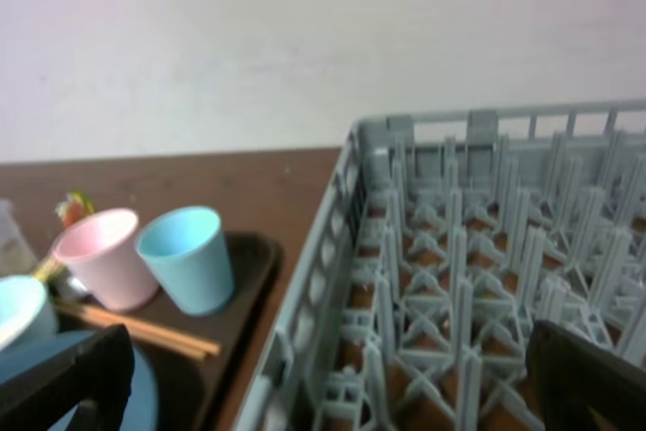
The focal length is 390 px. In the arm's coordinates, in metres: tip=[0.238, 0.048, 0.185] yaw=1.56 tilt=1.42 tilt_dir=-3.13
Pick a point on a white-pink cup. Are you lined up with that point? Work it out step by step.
White-pink cup: at (77, 249)
Going straight down, the gripper lands: below the image
Error right in the image: about -0.274 m
Error up in the image: about 0.236 m
Image right, in the arm's axes = (cos(yaw), sin(yaw)) = (cos(1.56), sin(1.56)) = (0.011, 1.000)
Image up, in the arm's axes = (-sin(yaw), cos(yaw)) = (-1.000, 0.011)
Move = error right * image right + error up * image up = -0.274 * (0.011, 1.000) + 0.236 * (-1.000, 0.011) = (-0.239, -0.271) m
Goal = tip + move = (0.238, 0.048) + (-0.239, -0.271) = (-0.001, -0.223) m
Length of the move = sqrt((-0.239)^2 + (-0.271)^2) = 0.361 m
Lined up (within 0.02 m)? 0.361 >= 0.02, so no
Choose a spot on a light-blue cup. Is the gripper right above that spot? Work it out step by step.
Light-blue cup: at (181, 241)
Going straight down, the gripper lands: below the image
Error right in the image: about -0.173 m
Error up in the image: about 0.244 m
Image right, in the arm's axes = (cos(yaw), sin(yaw)) = (cos(1.56), sin(1.56)) = (0.011, 1.000)
Image up, in the arm's axes = (-sin(yaw), cos(yaw)) = (-1.000, 0.011)
Move = error right * image right + error up * image up = -0.173 * (0.011, 1.000) + 0.244 * (-1.000, 0.011) = (-0.246, -0.170) m
Goal = tip + move = (0.238, 0.048) + (-0.246, -0.170) = (-0.008, -0.122) m
Length of the move = sqrt((-0.246)^2 + (-0.170)^2) = 0.299 m
Lined up (within 0.02 m)? 0.299 >= 0.02, so no
